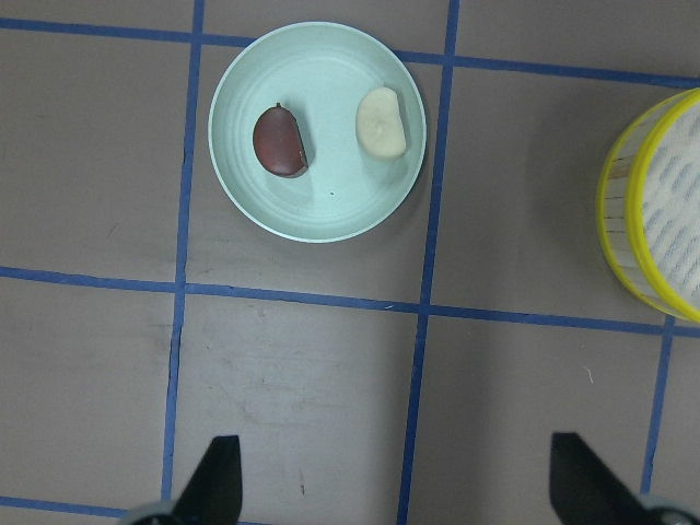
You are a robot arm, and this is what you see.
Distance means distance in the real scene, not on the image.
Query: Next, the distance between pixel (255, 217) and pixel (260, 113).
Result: Between pixel (255, 217) and pixel (260, 113), the distance is 101 mm.
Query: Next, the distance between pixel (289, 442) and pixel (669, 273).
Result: Between pixel (289, 442) and pixel (669, 273), the distance is 390 mm.
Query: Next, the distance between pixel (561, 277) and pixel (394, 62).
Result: Between pixel (561, 277) and pixel (394, 62), the distance is 259 mm.
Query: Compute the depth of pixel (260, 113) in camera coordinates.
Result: Pixel (260, 113) has a depth from the camera of 484 mm.
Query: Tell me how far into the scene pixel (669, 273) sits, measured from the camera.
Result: The range from the camera to pixel (669, 273) is 448 mm.
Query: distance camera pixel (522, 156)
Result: From the viewpoint of this photo, pixel (522, 156) is 487 mm away.
